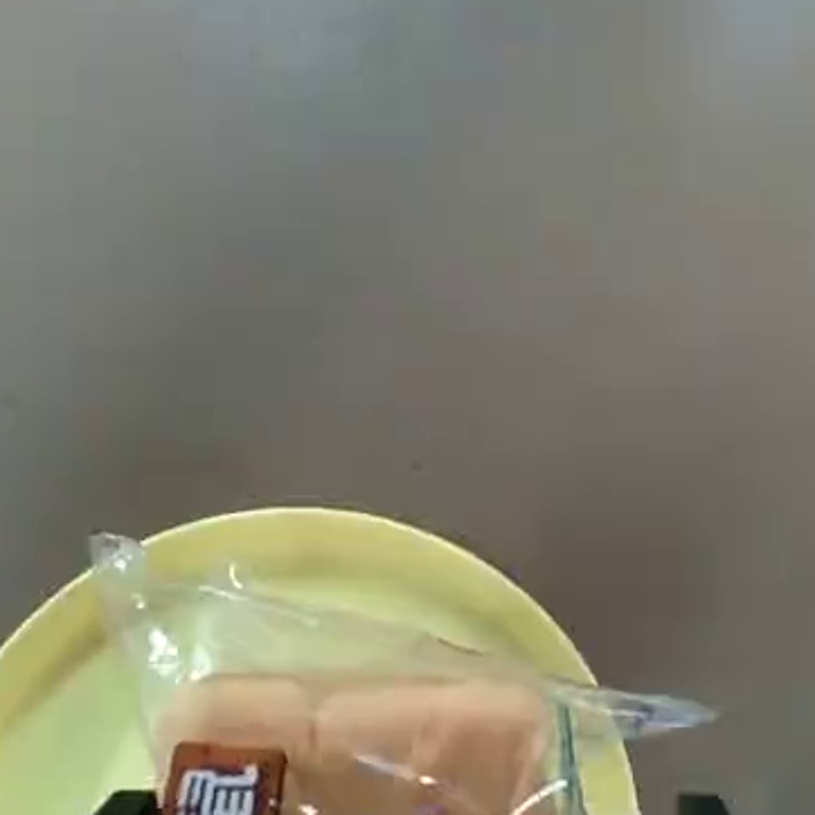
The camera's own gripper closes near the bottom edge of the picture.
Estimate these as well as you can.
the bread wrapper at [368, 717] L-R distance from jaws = left: 0.9 cm
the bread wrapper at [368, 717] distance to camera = 14.6 cm
